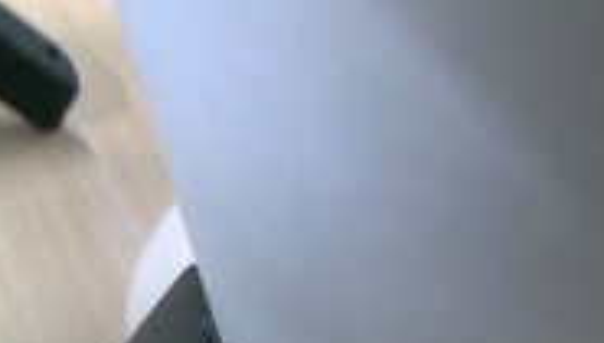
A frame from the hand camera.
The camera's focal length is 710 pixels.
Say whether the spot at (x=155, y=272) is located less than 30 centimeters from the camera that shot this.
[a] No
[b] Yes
[b] Yes
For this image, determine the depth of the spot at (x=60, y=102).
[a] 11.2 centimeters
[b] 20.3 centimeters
[b] 20.3 centimeters
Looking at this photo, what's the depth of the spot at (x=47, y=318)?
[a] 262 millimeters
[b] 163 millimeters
[b] 163 millimeters
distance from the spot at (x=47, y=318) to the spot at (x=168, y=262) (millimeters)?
29 millimeters
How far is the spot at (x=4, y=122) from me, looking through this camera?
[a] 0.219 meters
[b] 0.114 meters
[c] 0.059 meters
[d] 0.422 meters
[a] 0.219 meters
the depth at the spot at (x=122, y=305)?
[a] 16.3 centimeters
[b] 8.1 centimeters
[a] 16.3 centimeters
